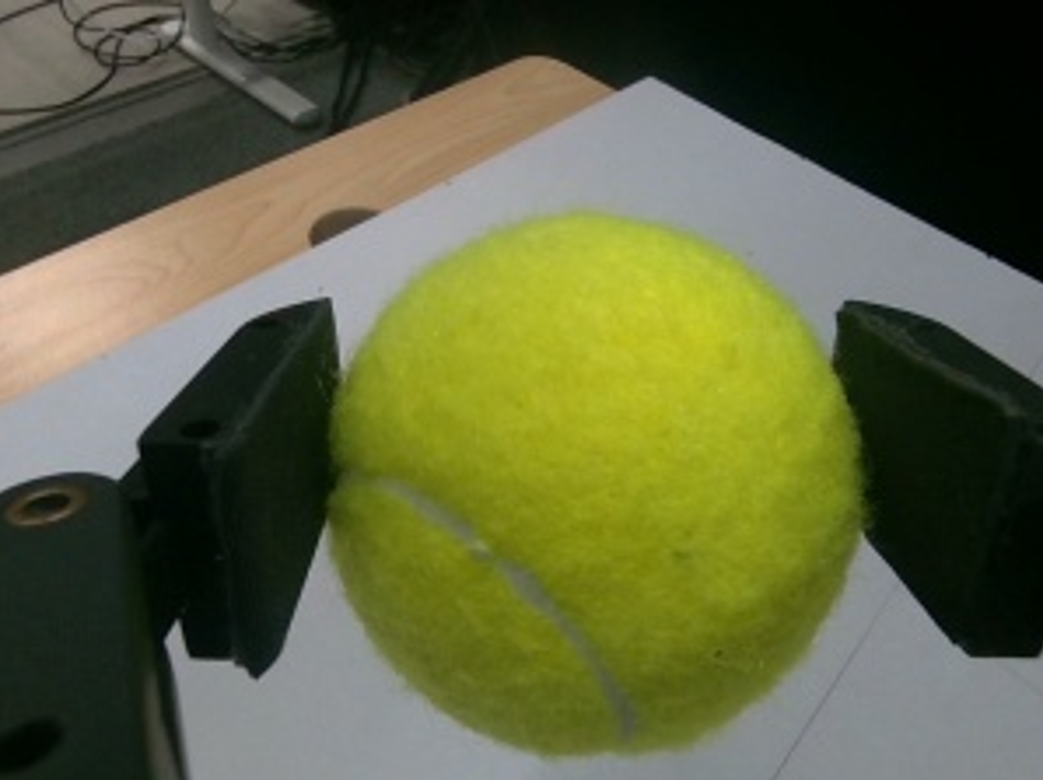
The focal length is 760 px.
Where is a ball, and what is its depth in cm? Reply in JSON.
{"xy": [593, 477], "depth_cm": 8.2}
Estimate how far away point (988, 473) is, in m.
0.080
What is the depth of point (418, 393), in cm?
9.1
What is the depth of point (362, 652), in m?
0.252
